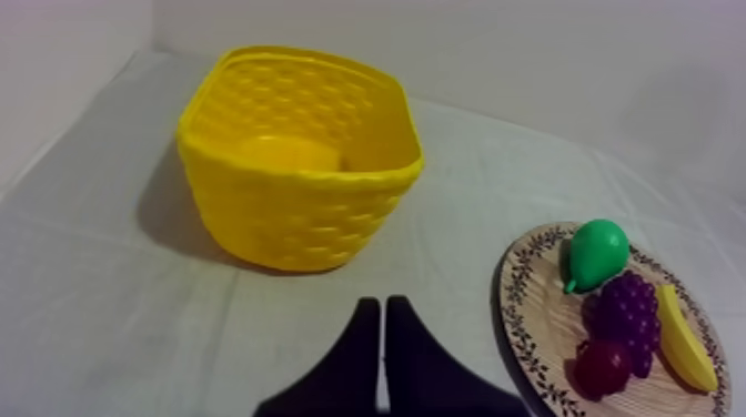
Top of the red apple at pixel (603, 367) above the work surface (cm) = 4.4
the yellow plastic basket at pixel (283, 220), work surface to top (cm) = 11.5
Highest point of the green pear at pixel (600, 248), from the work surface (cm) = 6.1
